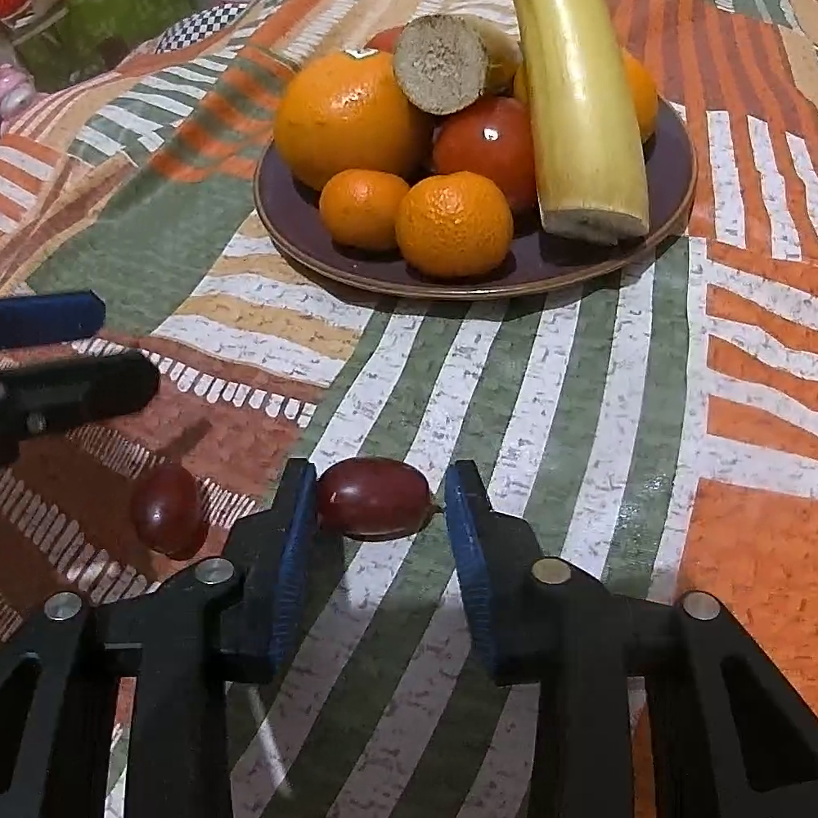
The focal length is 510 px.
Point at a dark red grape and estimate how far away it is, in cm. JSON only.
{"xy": [375, 500], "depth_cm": 11.6}
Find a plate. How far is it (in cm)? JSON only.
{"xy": [670, 197], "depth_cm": 15.5}
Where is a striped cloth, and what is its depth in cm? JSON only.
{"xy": [801, 385], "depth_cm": 11.7}
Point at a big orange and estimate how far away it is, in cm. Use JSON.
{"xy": [351, 119], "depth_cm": 17.1}
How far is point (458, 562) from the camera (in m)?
0.10
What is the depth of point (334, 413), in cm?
14.8
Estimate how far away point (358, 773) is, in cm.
8.0
